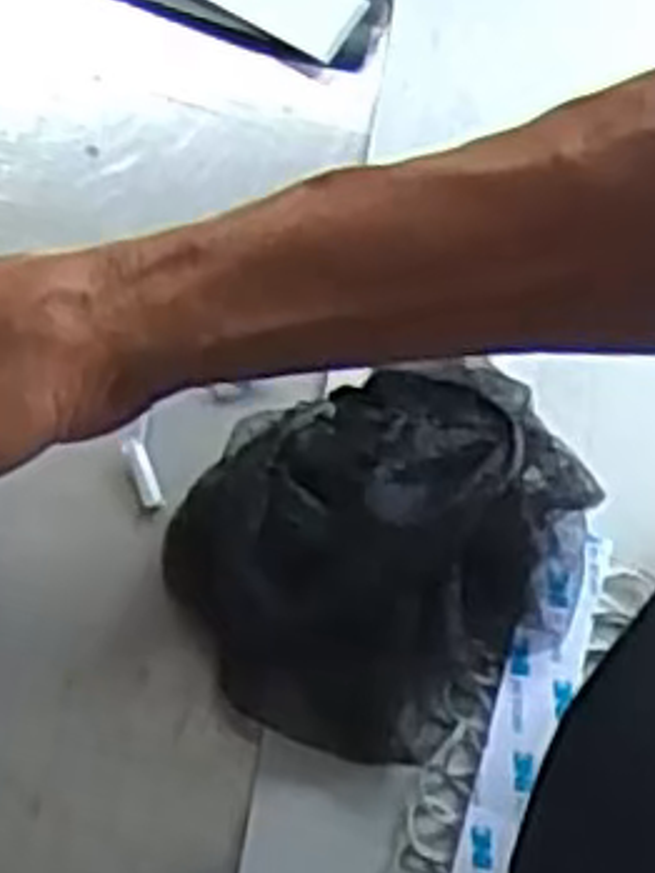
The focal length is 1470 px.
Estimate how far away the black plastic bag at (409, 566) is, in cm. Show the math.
Opposite edges: (522, 385), (234, 712)
Actual span ≈ 15.1 cm
Span in the image = √((522 − 234)² + (712 − 385)²) = 436 px
Depth = focal length × actual span ÷ span in the image = 1470 × 15.1 ÷ 436 = 50.9 cm
